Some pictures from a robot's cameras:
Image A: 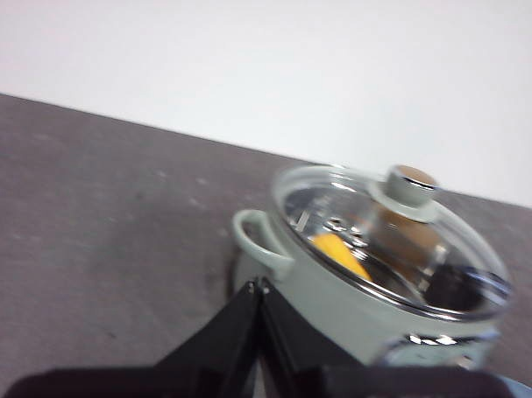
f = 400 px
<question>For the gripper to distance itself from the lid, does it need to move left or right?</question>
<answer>left</answer>
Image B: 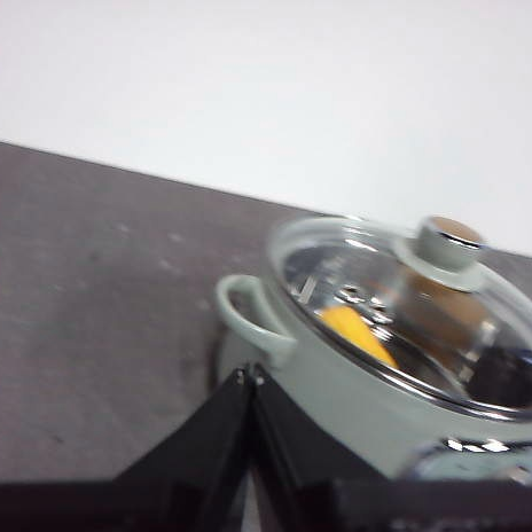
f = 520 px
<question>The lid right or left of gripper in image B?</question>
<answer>right</answer>
